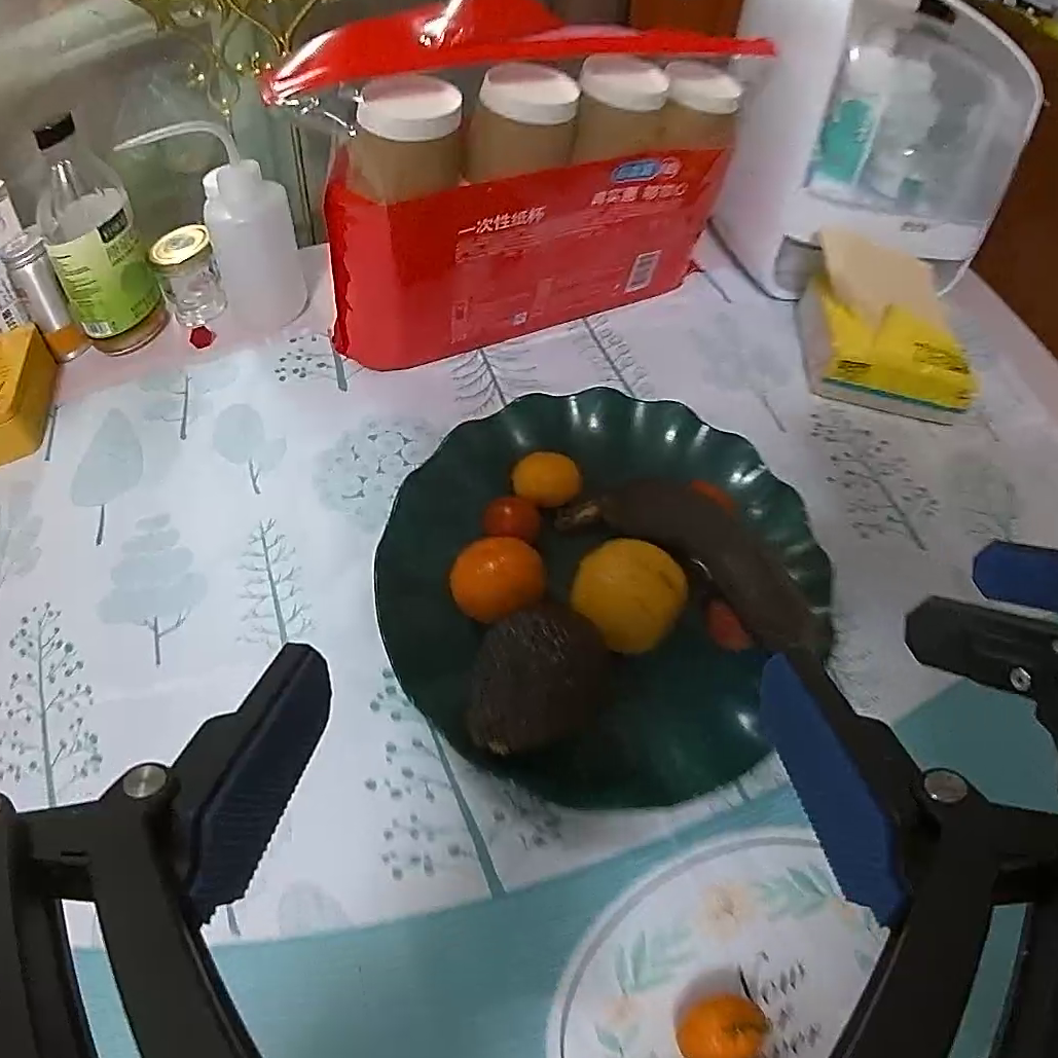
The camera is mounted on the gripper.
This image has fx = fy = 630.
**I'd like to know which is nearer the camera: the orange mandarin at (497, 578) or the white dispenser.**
orange mandarin

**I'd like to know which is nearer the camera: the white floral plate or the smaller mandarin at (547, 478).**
white floral plate

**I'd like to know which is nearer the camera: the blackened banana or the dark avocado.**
dark avocado

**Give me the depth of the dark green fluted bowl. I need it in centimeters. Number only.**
30.4

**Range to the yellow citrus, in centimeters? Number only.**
27.9

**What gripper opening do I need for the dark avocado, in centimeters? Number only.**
6.6

